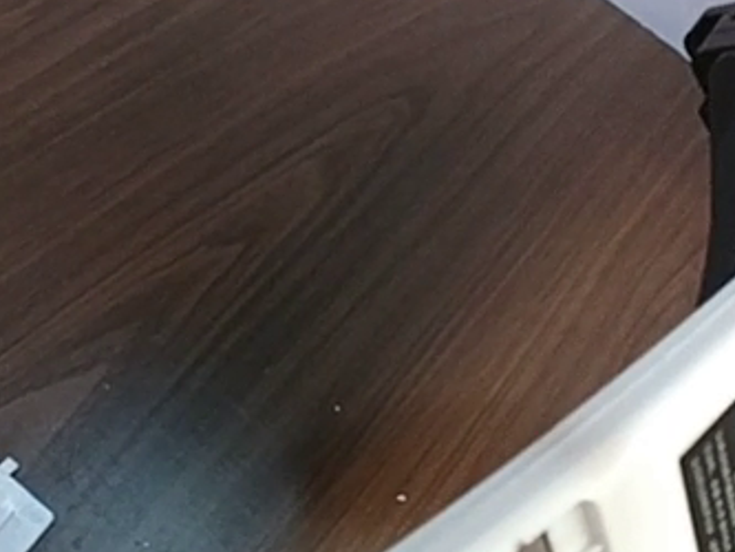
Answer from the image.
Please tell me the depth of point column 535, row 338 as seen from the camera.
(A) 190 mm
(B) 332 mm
B
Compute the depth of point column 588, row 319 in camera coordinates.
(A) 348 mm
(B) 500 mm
A
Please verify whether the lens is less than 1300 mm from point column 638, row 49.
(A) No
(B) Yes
B
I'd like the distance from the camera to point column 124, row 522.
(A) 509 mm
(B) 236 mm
B
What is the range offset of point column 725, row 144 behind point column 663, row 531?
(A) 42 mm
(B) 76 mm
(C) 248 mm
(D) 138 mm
A
